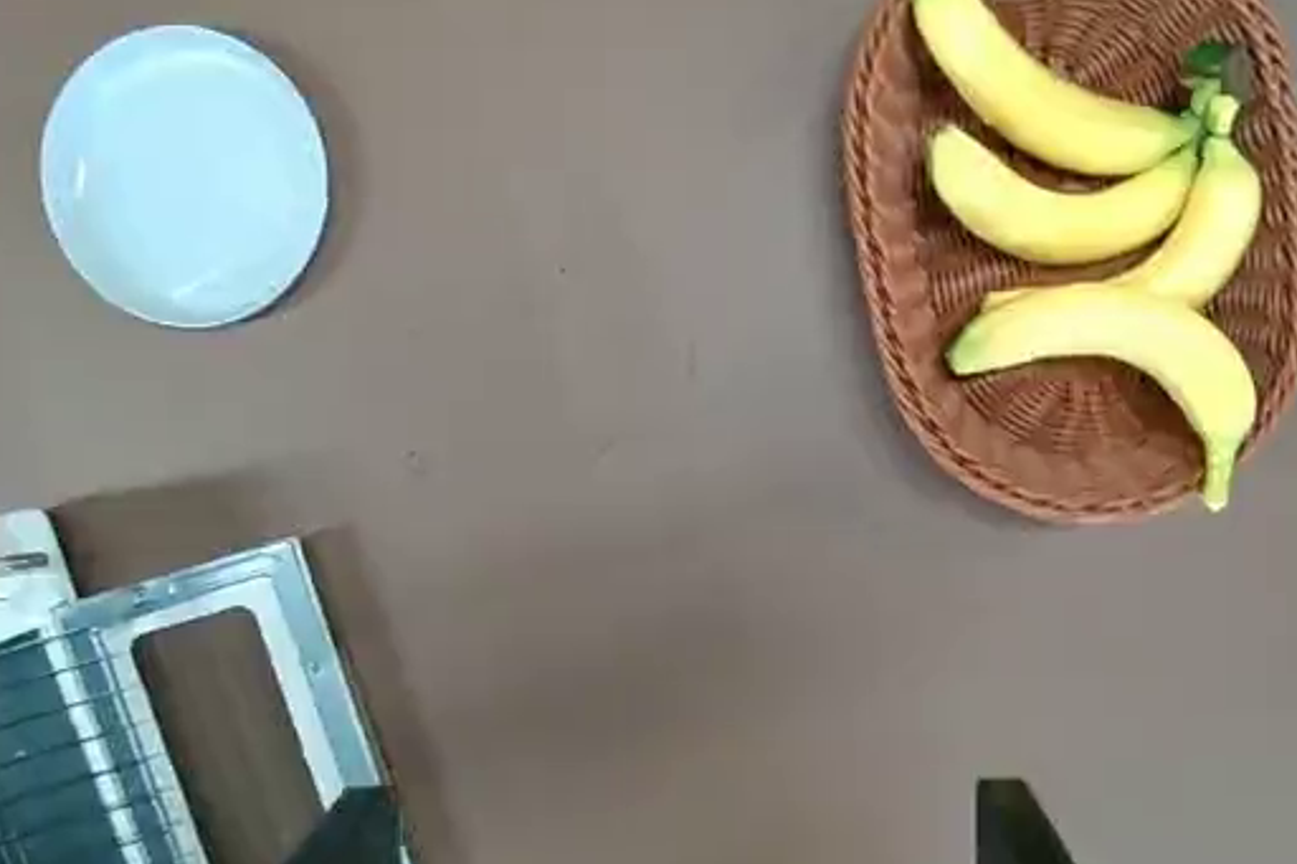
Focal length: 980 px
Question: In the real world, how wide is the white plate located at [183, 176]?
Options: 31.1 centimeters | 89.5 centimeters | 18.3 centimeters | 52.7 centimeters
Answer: 18.3 centimeters

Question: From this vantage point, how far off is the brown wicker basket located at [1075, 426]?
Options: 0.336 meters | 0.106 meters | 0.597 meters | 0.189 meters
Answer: 0.597 meters

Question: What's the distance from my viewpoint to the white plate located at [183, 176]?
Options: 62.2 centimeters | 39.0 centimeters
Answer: 62.2 centimeters

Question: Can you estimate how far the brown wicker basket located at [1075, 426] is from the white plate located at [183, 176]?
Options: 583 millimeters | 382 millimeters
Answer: 583 millimeters

